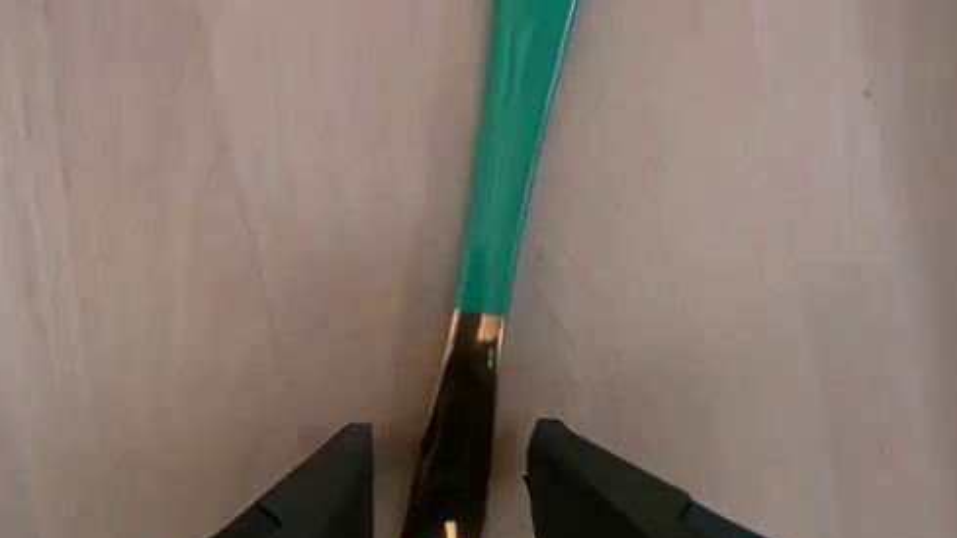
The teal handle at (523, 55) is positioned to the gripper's right.
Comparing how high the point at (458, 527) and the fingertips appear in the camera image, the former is lower.
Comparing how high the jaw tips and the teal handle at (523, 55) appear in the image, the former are lower.
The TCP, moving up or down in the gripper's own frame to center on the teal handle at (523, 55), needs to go 65 millimetres up.
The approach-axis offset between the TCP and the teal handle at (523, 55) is 29 millimetres.
